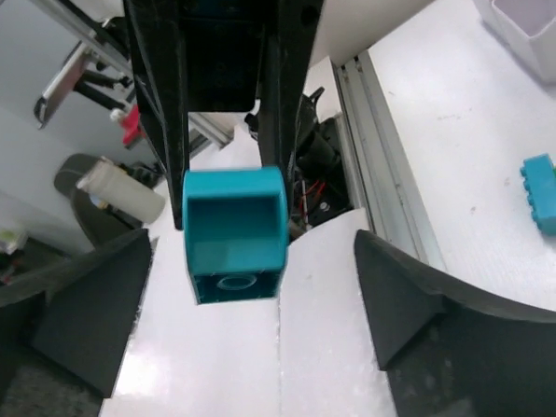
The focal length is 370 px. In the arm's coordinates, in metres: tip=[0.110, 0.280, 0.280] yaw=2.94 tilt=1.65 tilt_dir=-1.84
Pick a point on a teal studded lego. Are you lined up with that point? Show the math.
Teal studded lego: at (235, 220)
Going straight down, the gripper lands at: (477, 397)
Error right in the picture: about 0.017 m (measured in the arm's xy plane; from this camera angle, the point appears left of the landing spot)
Error up in the picture: about -0.018 m (measured in the arm's xy plane; from this camera angle, the point appears above the landing spot)
Picture right, in the arm's axes = (cos(yaw), sin(yaw)) = (cos(2.94), sin(2.94)) = (-0.980, 0.200)
Picture up, in the arm's axes = (-sin(yaw), cos(yaw)) = (-0.200, -0.980)
Move = error right * picture right + error up * picture up = 0.017 * (-0.980, 0.200) + (-0.018) * (-0.200, -0.980) = (-0.013, 0.021) m
Goal = tip + move = (0.110, 0.280) + (-0.013, 0.021) = (0.097, 0.301) m
Length of the move = sqrt((-0.013)^2 + 0.021^2) = 0.025 m
Lined up (within 0.02 m)? 0.025 >= 0.02, so no
